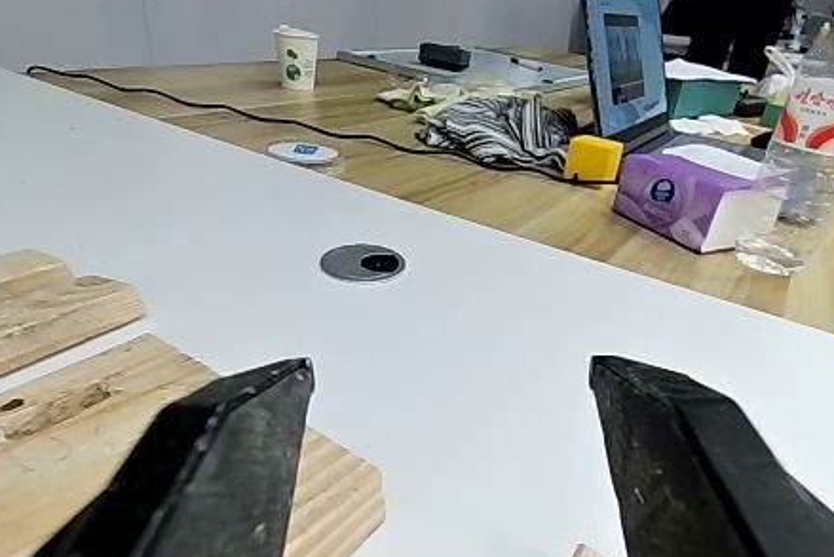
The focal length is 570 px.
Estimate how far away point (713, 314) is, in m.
0.397
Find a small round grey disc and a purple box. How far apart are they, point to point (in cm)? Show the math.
Small round grey disc: at (352, 261), depth ≈ 41.2 cm
Purple box: at (694, 194), depth ≈ 51.5 cm
Difference in the image plane ≈ 29.8 cm
Depth difference = 51.5 - 41.2 = 10.3 cm
Distance = √(difference in the image plane² + depth difference²) = √(29.8² + 10.3²) = 31.5 cm
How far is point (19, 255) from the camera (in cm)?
31.4
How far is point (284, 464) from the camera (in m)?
0.089
